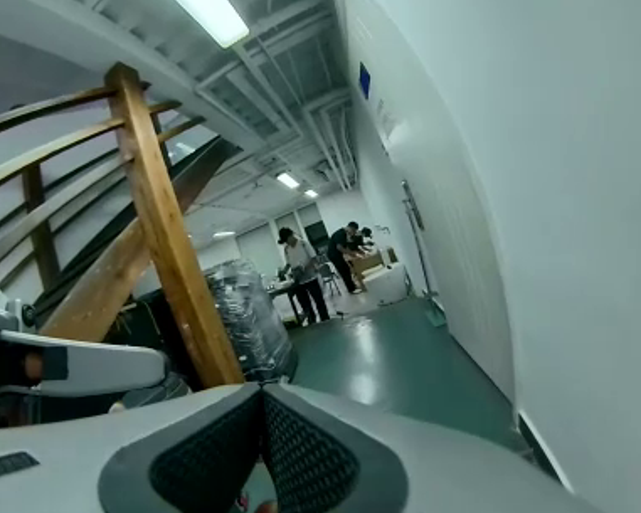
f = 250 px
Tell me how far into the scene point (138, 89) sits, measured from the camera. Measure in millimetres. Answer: 1063 mm.
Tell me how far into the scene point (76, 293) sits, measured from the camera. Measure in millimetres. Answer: 638 mm.
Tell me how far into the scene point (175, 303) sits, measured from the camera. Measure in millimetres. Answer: 1061 mm.
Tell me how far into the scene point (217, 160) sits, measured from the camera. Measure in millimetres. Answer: 2101 mm.
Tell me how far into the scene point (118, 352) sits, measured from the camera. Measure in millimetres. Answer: 103 mm.
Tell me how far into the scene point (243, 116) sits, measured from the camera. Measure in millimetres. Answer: 2599 mm.
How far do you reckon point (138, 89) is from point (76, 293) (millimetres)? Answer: 1227 mm.
